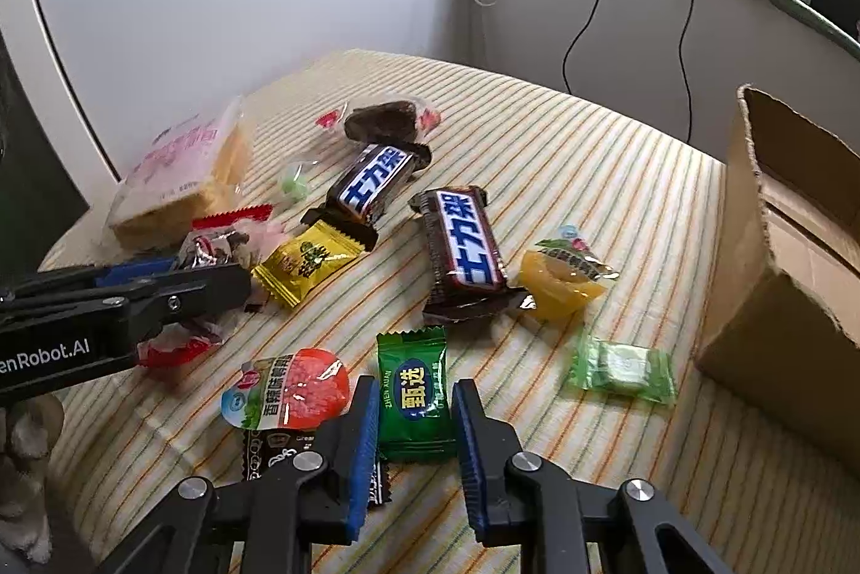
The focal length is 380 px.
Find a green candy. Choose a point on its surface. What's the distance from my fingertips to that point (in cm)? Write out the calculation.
Where the fingertips would meet: at (414, 398), depth ≈ 12.9 cm
Green candy: at (414, 391), depth ≈ 12.0 cm
Forward = object depth - fingertip depth = 12.0 - 12.9 = -0.9 cm
Right of the fingertips ≈ 0.0 cm
Down from the fingertips ≈ -0.5 cm
Distance = √(forward² + right² + down²) = √((-0.9)² + 0.0² + (-0.5)²) = 1.0 cm
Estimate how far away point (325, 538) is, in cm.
6.4
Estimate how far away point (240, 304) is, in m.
0.144
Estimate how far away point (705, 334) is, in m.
0.128
